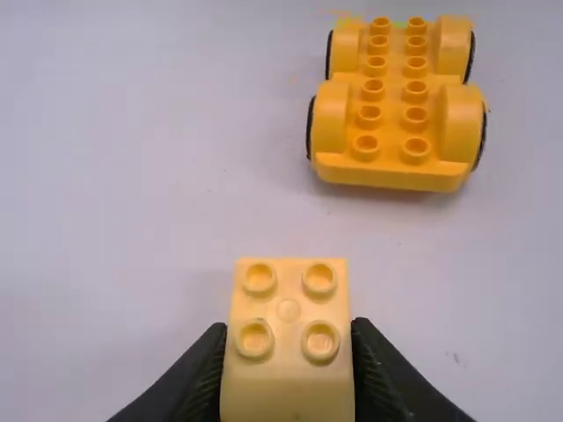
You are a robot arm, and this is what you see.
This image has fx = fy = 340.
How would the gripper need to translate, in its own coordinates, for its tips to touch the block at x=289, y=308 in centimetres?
left: 0.0, then up: 1.0, then forward: 0.1
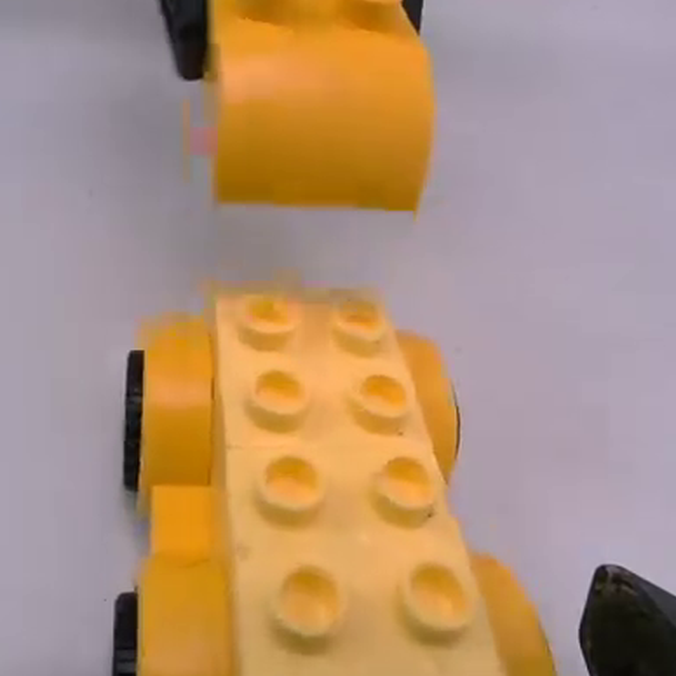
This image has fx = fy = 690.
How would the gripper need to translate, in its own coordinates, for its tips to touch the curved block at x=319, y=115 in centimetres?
right: 1.0, then up: 6.1, then forward: 3.9
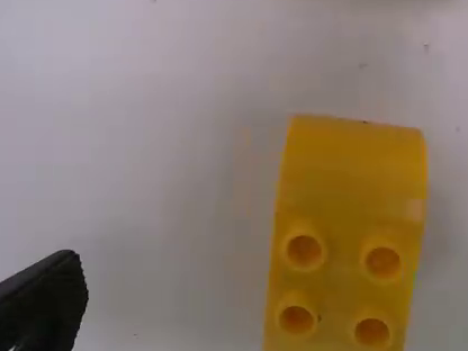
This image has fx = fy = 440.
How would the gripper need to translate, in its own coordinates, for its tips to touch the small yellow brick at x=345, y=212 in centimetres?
right: 1.0, then up: 1.5, then forward: 0.2
